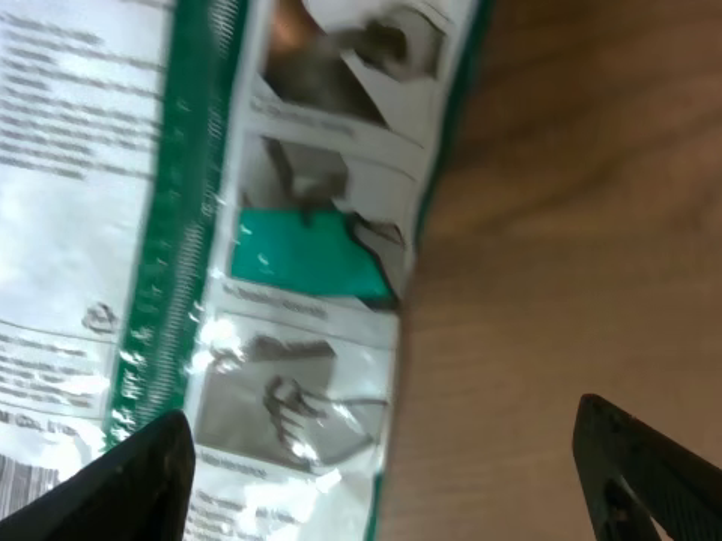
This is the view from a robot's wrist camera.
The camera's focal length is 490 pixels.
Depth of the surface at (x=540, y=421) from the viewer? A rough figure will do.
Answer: Approx. 0.17 meters.
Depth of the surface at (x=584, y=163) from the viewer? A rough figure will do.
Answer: Approx. 0.16 meters.
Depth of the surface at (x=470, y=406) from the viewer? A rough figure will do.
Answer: Approx. 0.16 meters.
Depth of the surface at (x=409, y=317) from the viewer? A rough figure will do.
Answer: Approx. 0.16 meters.
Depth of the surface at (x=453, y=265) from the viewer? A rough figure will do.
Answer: Approx. 0.16 meters.
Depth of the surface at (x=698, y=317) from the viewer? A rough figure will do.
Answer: Approx. 0.17 meters.
